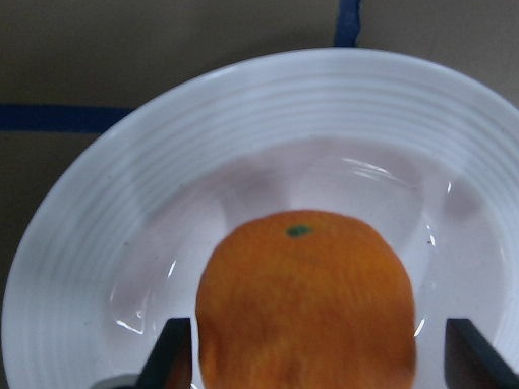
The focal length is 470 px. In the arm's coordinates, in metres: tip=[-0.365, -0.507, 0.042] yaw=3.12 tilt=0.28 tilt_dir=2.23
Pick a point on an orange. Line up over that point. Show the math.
Orange: at (306, 301)
Where the gripper would land: (315, 336)
Gap right in the picture ≈ -0.007 m
Gap up in the picture ≈ 0.027 m
Picture right, in the arm's axes = (cos(yaw), sin(yaw)) = (cos(3.12), sin(3.12)) = (-1.000, 0.022)
Picture up, in the arm's axes = (-sin(yaw), cos(yaw)) = (-0.022, -1.000)
Move = gap right × picture right + gap up × picture up = -0.007 × (-1.000, 0.022) + 0.027 × (-0.022, -1.000) = (0.006, -0.027) m
New position = tip + move = (-0.365, -0.507) + (0.006, -0.027) = (-0.359, -0.534) m
Length of the move = √(0.006² + (-0.027)²) = 0.028 m
Lined up already (within 0.02 m)? 0.028 ≥ 0.02, so no
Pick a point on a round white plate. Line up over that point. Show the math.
Round white plate: at (390, 140)
Where the gripper would land: (315, 336)
Gap right in the picture ≈ 0.031 m
Gap up in the picture ≈ 0.062 m
Picture right, in the arm's axes = (cos(yaw), sin(yaw)) = (cos(3.12), sin(3.12)) = (-1.000, 0.022)
Picture up, in the arm's axes = (-sin(yaw), cos(yaw)) = (-0.022, -1.000)
Move = gap right × picture right + gap up × picture up = 0.031 × (-1.000, 0.022) + 0.062 × (-0.022, -1.000) = (-0.032, -0.061) m
New position = tip + move = (-0.365, -0.507) + (-0.032, -0.061) = (-0.397, -0.568) m
Length of the move = √((-0.032)² + (-0.061)²) = 0.069 m
Lined up already (within 0.02 m)? 0.069 ≥ 0.02, so no
